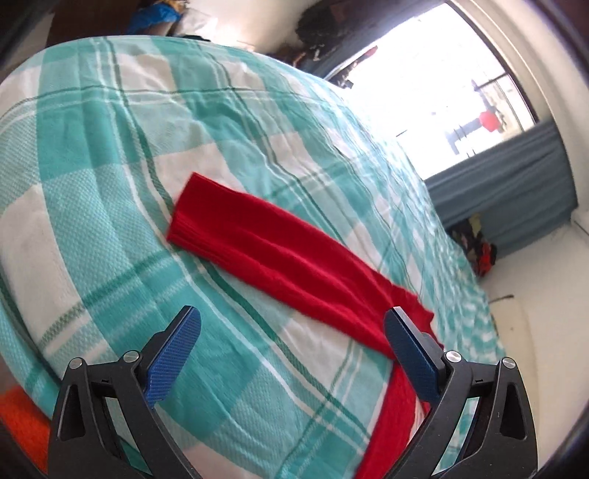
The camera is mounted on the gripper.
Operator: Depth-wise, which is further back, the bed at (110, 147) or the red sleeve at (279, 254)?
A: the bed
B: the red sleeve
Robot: B
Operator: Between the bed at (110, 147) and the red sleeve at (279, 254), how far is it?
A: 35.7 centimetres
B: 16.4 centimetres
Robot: B
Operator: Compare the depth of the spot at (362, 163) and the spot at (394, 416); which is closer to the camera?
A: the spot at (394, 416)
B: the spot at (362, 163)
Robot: A
